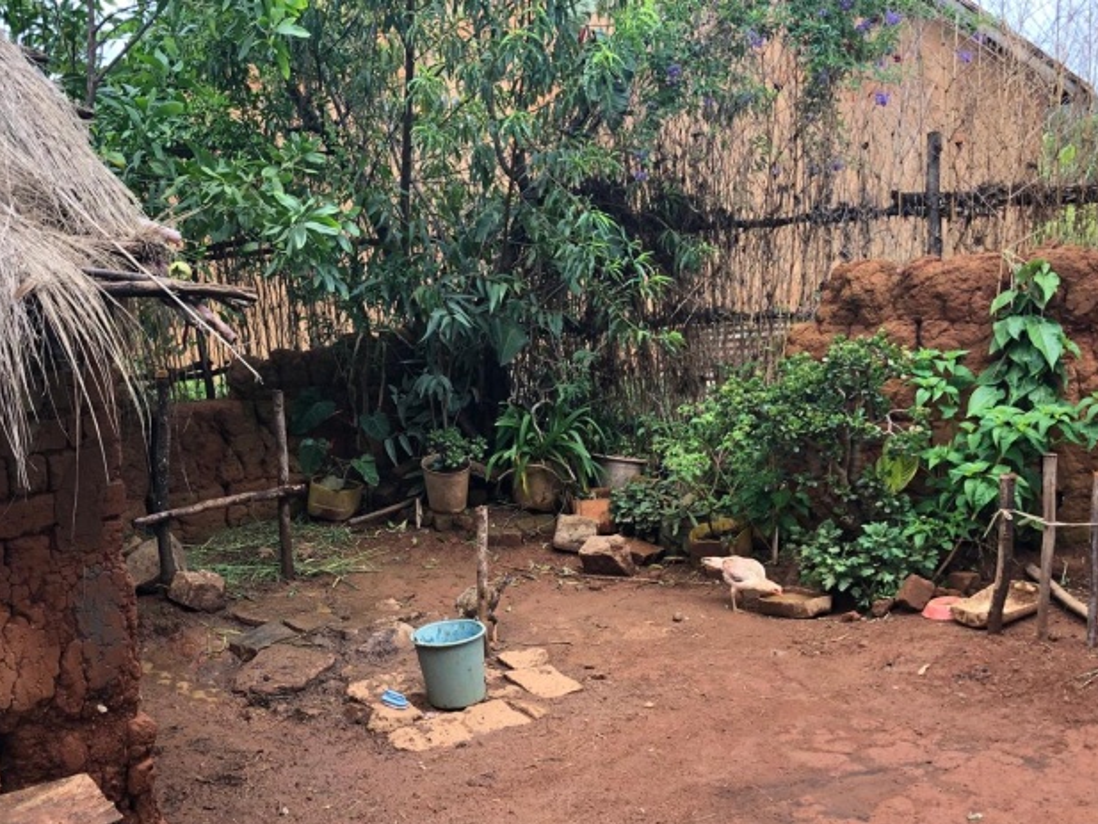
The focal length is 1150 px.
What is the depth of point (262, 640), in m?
6.732
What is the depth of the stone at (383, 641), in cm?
660.5
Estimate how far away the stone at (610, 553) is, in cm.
772.7
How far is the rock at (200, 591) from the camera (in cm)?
731.6
